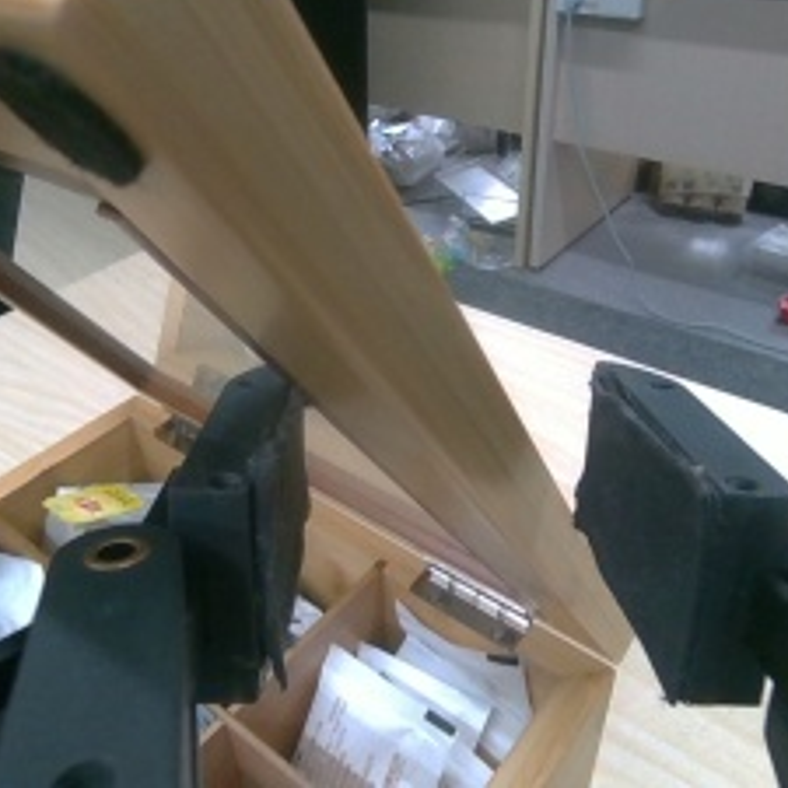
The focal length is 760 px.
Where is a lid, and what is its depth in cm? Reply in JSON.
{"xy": [117, 61], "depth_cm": 4.5}
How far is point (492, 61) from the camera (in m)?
1.68
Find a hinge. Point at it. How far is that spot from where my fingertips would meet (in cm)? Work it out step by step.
Where the fingertips would meet: pixel (437, 412), depth: about 11.2 cm
Hinge: pixel (478, 607), depth: about 24.0 cm
Forward = object depth - fingertip depth = 24.0 - 11.2 = 12.8 cm
Right of the fingertips: about 2.3 cm
Down from the fingertips: about 6.9 cm
Total distance = sqrt(forward^2 + right^2 + down^2) = sqrt(12.8^2 + 2.3^2 + 6.9^2) = 14.7 cm
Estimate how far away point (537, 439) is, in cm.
41.6
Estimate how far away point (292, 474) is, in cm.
8.9
